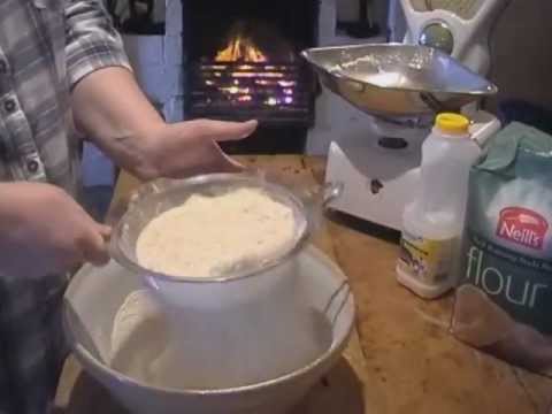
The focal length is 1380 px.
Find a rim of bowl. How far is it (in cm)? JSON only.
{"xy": [227, 276], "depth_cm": 141.2}
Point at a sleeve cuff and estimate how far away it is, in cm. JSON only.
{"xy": [94, 58], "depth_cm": 182.2}
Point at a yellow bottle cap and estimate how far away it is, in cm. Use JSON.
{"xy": [452, 123], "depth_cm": 169.1}
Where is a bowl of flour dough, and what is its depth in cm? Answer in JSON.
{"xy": [215, 236], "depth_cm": 147.6}
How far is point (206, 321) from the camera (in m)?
1.453
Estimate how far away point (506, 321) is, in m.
1.610
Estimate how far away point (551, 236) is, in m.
1.535
